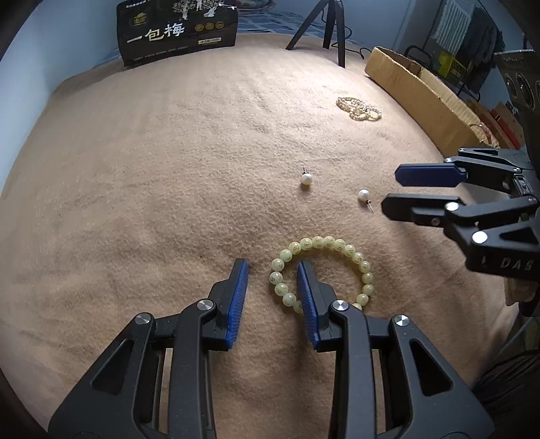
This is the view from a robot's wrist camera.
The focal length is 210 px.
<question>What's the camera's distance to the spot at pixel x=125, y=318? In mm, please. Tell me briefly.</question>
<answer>Relative to the camera, the spot at pixel x=125, y=318 sits at a depth of 92mm.</answer>
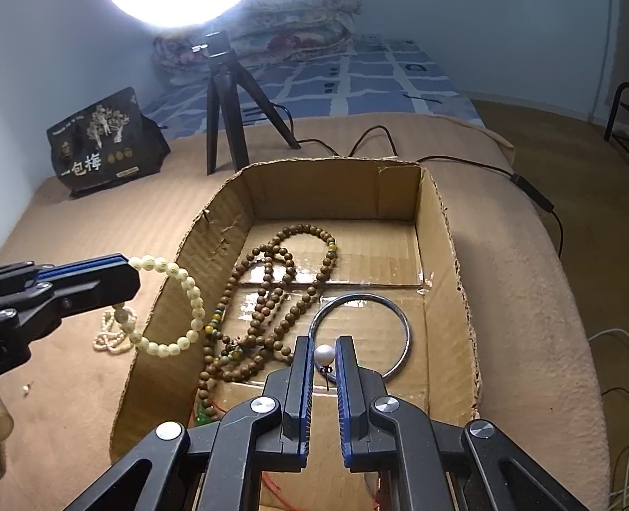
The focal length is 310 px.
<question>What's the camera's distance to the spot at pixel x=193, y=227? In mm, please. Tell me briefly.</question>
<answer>Relative to the camera, the spot at pixel x=193, y=227 sits at a depth of 215mm.</answer>
